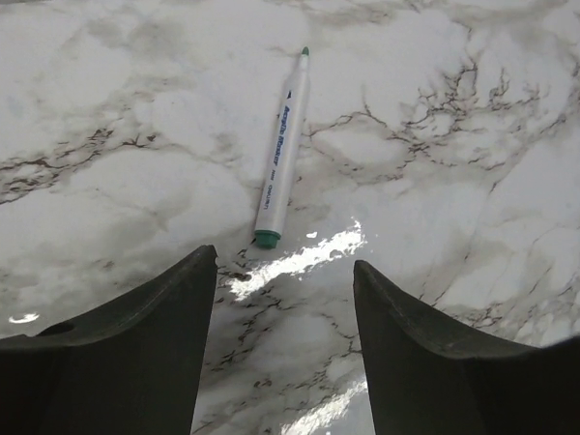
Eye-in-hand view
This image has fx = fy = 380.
Of the spot at (296, 245) and the spot at (476, 162), the lower depth value goes to the spot at (296, 245).
The picture puts the spot at (330, 390) at a depth of 18.4 cm.
The depth of the spot at (169, 26) is 19.3 cm.
The camera depth at the spot at (131, 414) is 7.7 cm.
